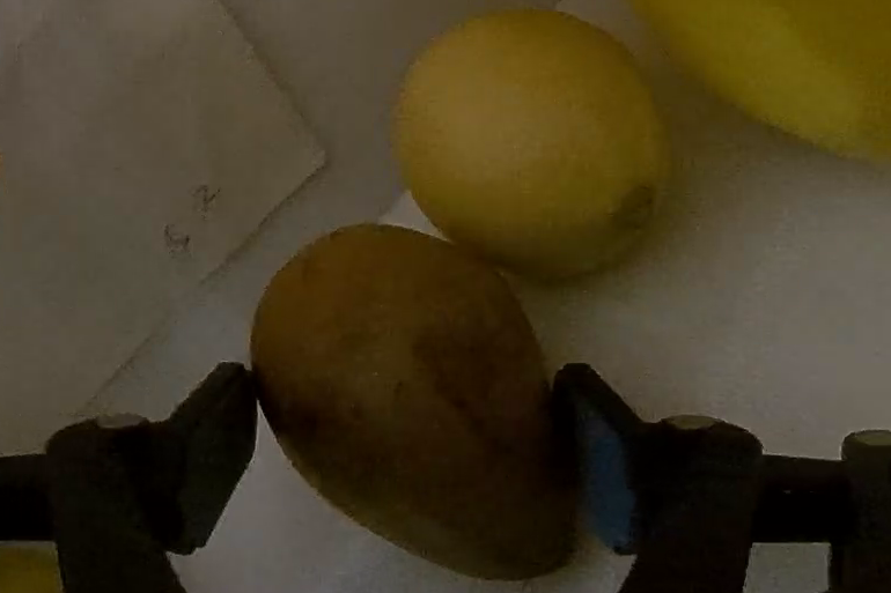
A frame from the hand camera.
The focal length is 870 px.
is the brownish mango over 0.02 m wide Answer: Yes.
